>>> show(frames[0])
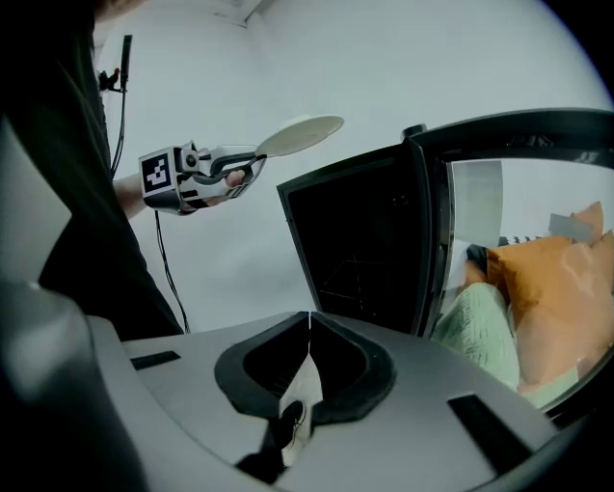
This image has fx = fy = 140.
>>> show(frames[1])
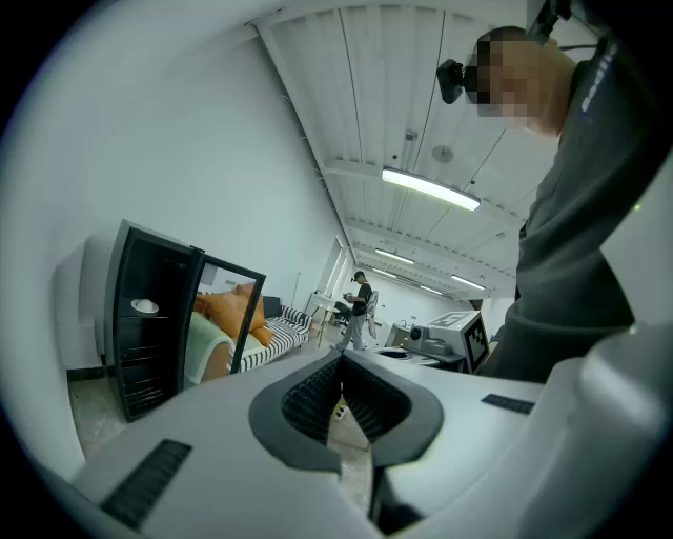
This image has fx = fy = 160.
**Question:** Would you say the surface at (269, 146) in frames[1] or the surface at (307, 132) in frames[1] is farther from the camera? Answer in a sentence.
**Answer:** The surface at (307, 132) in frames[1] is further.

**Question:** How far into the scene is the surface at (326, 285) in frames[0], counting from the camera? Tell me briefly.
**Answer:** Roughly 541mm from the viewpoint.

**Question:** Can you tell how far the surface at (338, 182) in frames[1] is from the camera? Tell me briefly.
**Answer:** Maybe 2620mm.

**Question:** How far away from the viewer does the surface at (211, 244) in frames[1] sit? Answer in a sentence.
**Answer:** That's 1131mm.

